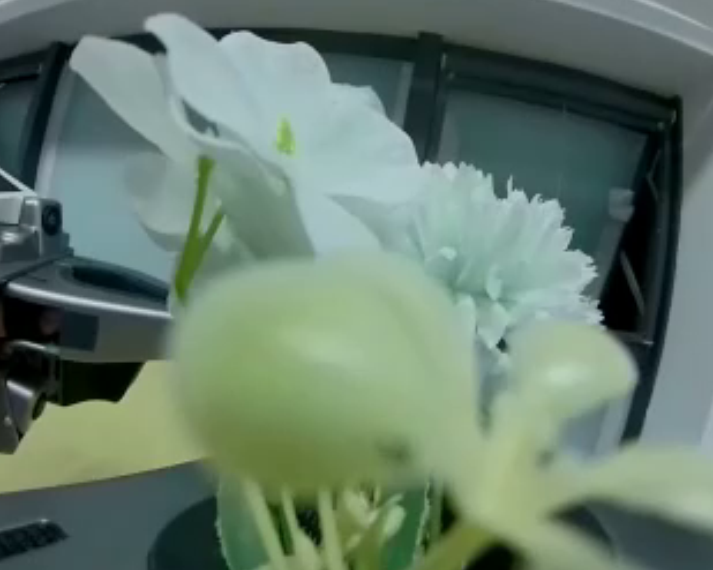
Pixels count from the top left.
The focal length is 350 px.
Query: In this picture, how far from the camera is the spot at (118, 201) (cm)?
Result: Estimated at 118.0 centimeters.
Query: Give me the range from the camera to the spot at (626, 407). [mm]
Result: Approximately 950 millimeters.
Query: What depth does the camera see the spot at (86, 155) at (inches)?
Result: 46.7 inches or so.
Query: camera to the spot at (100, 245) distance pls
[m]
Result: I'd say 1.209 meters.
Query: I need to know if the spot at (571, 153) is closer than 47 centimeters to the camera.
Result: No
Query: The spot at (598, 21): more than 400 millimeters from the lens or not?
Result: Yes
